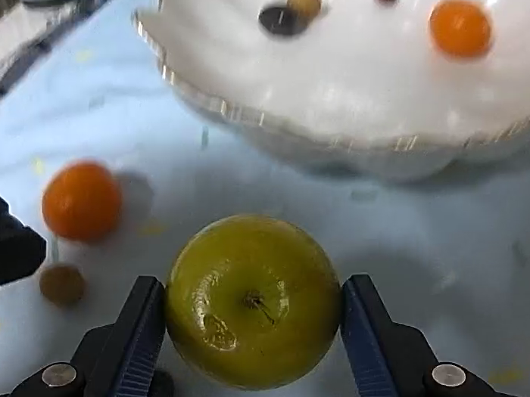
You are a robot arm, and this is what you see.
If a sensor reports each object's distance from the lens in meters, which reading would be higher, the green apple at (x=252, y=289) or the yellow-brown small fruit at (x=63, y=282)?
the yellow-brown small fruit

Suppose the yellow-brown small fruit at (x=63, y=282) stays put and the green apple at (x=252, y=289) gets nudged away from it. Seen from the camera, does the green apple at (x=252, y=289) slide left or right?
right

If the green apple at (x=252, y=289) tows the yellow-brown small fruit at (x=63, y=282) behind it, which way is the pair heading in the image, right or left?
right

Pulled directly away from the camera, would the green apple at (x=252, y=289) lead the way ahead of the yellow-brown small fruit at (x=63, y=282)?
no

